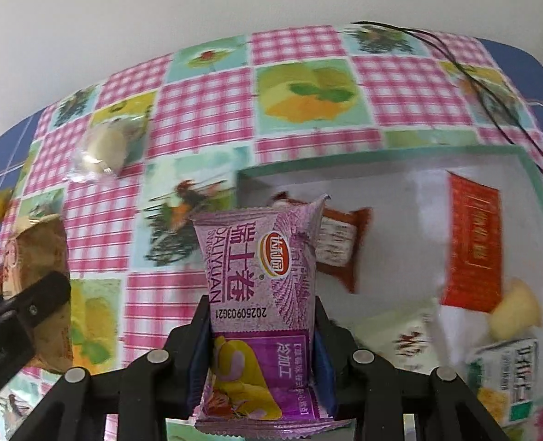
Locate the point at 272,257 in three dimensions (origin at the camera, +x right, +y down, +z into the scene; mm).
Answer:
(0, 13, 102)

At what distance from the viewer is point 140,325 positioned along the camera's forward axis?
21.2 centimetres

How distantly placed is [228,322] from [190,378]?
28 mm

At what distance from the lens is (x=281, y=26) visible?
0.35 meters

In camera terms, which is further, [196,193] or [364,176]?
[196,193]

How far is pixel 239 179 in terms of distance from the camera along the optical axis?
0.22 metres

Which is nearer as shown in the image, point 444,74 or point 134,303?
point 134,303

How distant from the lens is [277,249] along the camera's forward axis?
0.10 metres

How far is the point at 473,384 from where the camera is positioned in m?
0.14

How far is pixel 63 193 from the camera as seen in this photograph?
11.53 inches

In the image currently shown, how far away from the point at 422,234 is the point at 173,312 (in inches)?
8.40

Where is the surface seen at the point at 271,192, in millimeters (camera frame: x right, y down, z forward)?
(0, -24, 243)

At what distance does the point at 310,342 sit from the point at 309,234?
0.133 ft

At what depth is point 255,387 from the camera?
8.2 centimetres

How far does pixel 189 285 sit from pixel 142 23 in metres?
0.39

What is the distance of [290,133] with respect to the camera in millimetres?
269

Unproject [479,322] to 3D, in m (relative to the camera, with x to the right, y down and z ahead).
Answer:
(0.166, 0.078, 0.169)

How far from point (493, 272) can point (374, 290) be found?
105 mm

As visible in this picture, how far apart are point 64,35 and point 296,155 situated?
448 mm

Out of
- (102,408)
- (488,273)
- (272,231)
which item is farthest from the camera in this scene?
(488,273)

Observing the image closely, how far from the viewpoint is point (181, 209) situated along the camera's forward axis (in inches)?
10.01

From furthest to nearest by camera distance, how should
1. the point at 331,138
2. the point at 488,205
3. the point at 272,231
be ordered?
the point at 331,138 → the point at 488,205 → the point at 272,231

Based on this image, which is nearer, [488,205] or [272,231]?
[272,231]
